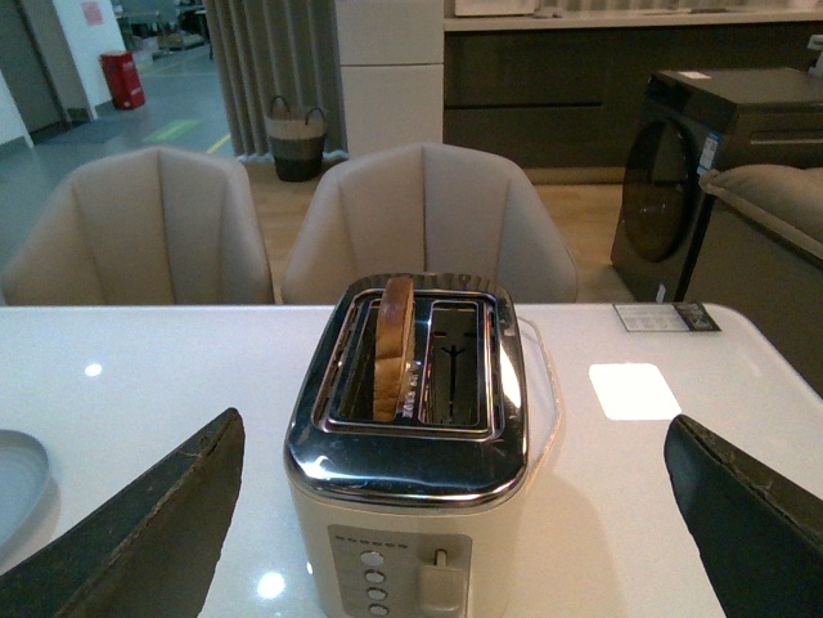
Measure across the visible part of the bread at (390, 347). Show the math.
True size: about 2.6 cm
Opposite edges: (376, 347), (412, 349)
Size in pixels = sqrt((412 - 376)^2 + (349 - 347)^2) = 36 px
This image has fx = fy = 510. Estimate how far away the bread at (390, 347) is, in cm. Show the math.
Distance = focal length * true size / size in pixels = 510 * 2.6 / 36 = 36.8 cm
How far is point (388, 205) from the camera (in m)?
0.903
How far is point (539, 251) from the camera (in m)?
0.858
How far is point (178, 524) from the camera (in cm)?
7.6
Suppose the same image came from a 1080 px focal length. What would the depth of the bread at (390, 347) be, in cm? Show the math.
Distance = focal length * true size / size in pixels = 1080 * 2.6 / 36 = 78.0 cm
